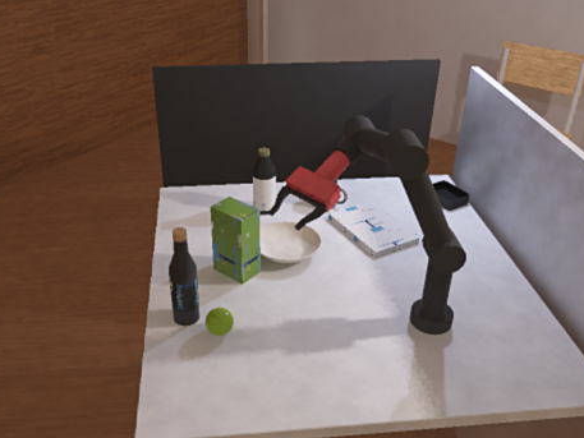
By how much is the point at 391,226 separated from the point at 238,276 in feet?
1.544

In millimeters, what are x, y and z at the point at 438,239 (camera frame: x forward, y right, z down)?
(1245, 294, 41)

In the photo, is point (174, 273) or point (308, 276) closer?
point (174, 273)

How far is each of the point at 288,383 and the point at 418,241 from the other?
0.621 meters

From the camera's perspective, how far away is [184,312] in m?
1.341

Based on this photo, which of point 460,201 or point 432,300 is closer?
point 432,300

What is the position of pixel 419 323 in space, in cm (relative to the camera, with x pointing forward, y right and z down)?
(135.6, 27.8, 22.8)

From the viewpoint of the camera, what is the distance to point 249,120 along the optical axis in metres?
2.068

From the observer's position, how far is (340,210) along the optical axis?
177.1 cm

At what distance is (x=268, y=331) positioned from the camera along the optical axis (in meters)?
1.354

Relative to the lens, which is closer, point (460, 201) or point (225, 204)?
point (225, 204)

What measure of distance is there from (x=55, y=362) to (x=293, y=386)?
145.7 centimetres

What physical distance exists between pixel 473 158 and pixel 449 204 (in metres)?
0.169

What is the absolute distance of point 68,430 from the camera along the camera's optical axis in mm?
2070

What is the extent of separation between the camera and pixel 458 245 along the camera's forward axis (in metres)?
1.250

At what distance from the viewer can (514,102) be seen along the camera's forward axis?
159.5cm

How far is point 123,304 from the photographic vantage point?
263.9 centimetres
